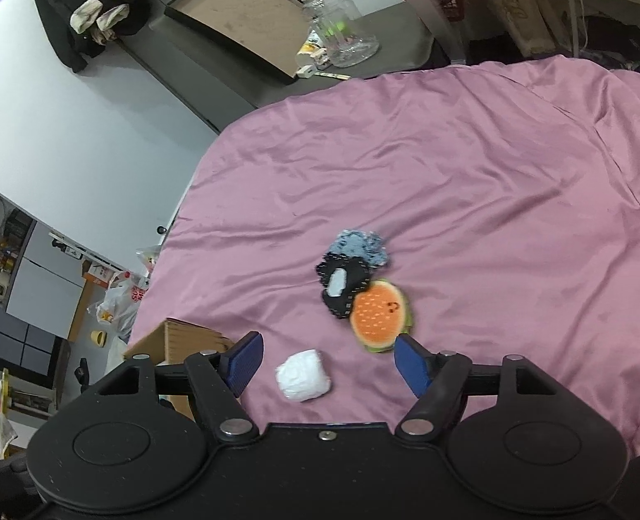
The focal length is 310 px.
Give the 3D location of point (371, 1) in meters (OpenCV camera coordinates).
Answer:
(0.147, -0.779, 0.677)

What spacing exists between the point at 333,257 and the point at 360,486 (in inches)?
10.36

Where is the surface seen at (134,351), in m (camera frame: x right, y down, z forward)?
(-0.250, 0.122, 0.348)

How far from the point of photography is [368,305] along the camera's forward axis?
0.829 ft

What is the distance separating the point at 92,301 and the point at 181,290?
7.156 ft

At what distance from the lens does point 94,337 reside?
158.6cm

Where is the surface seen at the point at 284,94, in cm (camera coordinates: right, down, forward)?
(-9.0, -40.7, 68.2)

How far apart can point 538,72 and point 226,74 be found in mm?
671

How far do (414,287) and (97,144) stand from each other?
1.521 metres

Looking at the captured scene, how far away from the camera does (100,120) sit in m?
1.085

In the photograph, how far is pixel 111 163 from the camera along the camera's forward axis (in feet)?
3.875

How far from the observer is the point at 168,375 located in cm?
8.2

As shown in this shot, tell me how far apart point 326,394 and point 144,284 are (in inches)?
53.01

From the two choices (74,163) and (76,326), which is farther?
(76,326)

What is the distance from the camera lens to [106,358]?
59.32 inches

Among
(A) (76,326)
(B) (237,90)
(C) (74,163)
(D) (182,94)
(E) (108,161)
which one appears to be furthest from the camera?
(A) (76,326)

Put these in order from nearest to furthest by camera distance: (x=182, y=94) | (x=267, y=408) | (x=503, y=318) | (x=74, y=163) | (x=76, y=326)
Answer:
(x=503, y=318) → (x=267, y=408) → (x=74, y=163) → (x=182, y=94) → (x=76, y=326)

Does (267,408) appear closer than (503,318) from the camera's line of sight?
No

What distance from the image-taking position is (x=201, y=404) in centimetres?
6.4

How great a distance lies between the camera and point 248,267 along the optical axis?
0.408m

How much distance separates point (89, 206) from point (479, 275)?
1.521 metres

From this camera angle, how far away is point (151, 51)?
1075 mm

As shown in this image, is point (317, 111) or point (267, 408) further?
point (317, 111)
